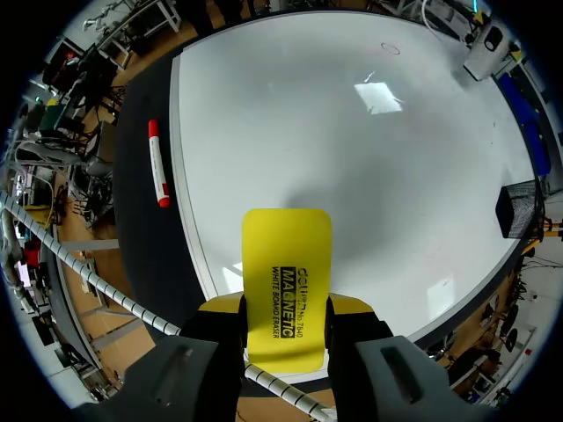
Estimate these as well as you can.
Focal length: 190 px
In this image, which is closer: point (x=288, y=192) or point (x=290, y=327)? Point (x=290, y=327), by the look of it.
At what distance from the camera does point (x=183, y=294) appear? That's 0.187m.
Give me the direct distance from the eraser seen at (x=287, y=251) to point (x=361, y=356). About 0.061m apart.
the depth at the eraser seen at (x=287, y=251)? 0.092m.
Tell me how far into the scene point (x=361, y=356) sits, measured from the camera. Point (x=361, y=356) sits about 0.043m away.
